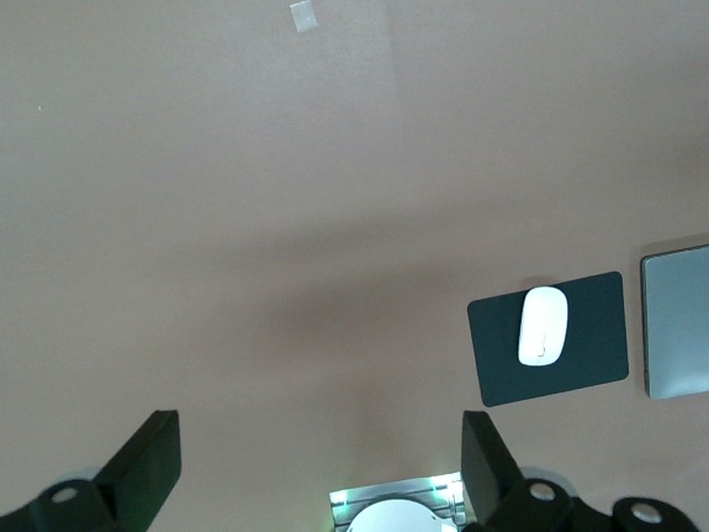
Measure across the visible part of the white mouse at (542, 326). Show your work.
True size ≈ 5.7 cm
Edges: (522, 324), (566, 329)
Size in pixels = sqrt((566 - 522)^2 + (329 - 324)^2) = 44 px
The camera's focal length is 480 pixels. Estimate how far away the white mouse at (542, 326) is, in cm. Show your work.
Depth = focal length * true size / size in pixels = 480 * 5.7 / 44 = 62.2 cm
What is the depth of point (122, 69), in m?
0.548
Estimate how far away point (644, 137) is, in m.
0.577
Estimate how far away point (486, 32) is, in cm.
54.4
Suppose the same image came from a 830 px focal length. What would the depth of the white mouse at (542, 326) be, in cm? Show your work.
Depth = focal length * true size / size in pixels = 830 * 5.7 / 44 = 107.5 cm
